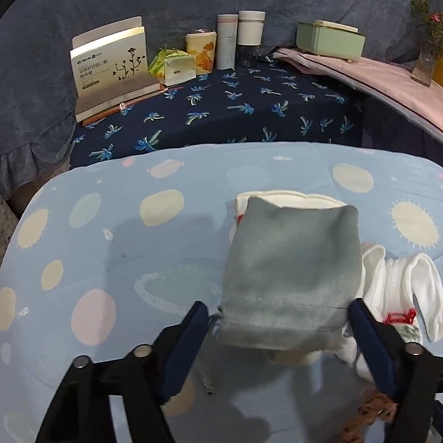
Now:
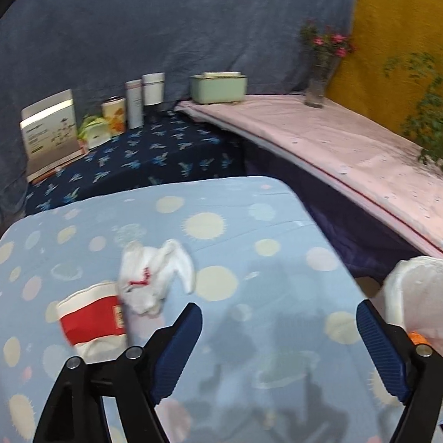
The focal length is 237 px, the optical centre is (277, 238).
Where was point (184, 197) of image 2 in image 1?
[369, 171]
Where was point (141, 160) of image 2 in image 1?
[252, 105]
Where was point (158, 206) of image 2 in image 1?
[339, 178]
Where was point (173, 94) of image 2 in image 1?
[272, 38]
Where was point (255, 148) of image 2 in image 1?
[378, 117]
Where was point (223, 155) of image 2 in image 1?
[344, 118]
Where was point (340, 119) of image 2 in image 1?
out of view
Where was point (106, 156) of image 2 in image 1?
[197, 95]
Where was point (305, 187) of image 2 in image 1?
hidden
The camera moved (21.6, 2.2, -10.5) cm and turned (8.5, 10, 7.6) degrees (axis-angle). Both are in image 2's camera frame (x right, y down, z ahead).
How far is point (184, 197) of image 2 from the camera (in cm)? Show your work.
In image 1: (369, 171)
Lens distortion: too large to triangulate
Estimated depth ≈ 38.8 cm
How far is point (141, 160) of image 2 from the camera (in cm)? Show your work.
In image 1: (252, 105)
Lens distortion: too large to triangulate
Estimated depth ≈ 53.6 cm
